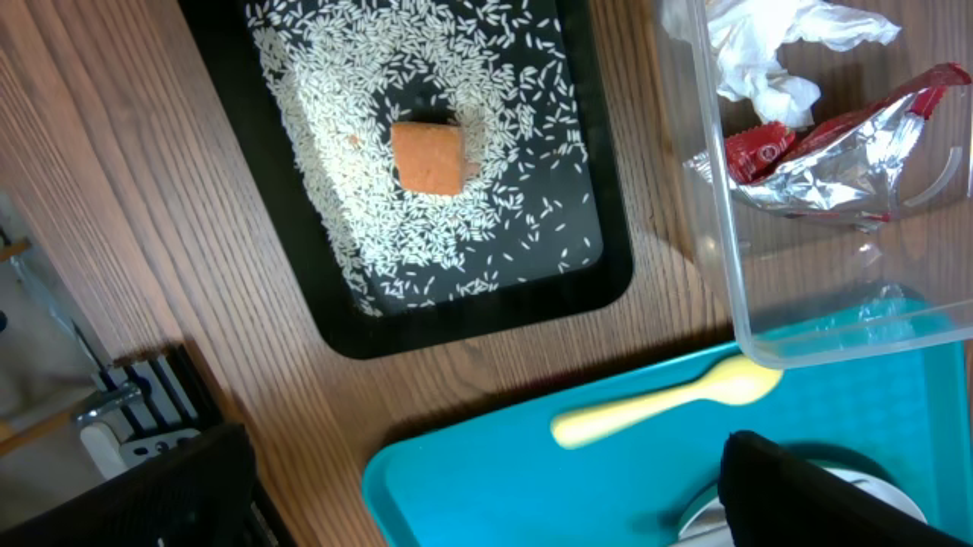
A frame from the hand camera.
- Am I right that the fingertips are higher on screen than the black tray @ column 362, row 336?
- No.
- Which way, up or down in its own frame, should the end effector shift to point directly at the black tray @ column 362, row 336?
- Down.
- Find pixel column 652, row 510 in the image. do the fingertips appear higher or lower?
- Higher.
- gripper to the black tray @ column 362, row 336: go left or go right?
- Left.
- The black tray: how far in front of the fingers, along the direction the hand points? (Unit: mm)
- Around 195mm.
